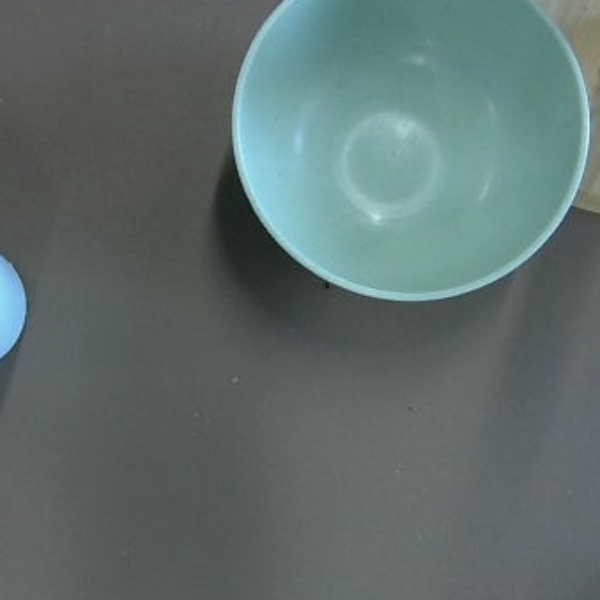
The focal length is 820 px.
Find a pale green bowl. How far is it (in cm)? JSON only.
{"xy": [409, 123], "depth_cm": 35.9}
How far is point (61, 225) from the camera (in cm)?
36.8
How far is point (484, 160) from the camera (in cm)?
34.9
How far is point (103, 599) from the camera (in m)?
0.360
